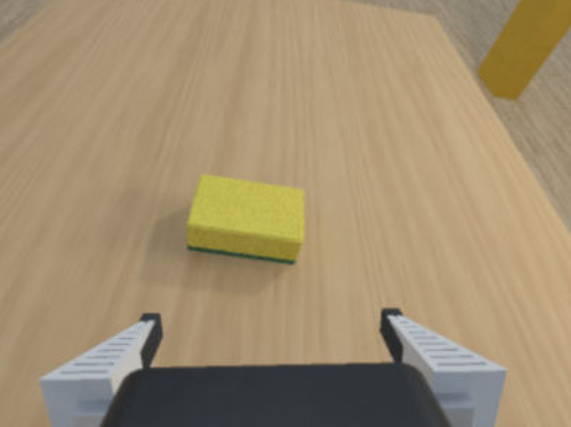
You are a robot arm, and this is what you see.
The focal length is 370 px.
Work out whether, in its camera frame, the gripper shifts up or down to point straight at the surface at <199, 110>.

Up from the camera's view.

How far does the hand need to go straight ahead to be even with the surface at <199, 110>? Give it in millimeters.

The surface at <199, 110> is 333 mm ahead.

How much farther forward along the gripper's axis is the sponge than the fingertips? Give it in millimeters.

Around 147 mm to go.

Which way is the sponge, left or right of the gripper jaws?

Should be left.

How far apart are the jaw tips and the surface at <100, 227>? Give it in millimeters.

220 mm from the fingertips.

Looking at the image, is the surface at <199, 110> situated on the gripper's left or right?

Left!

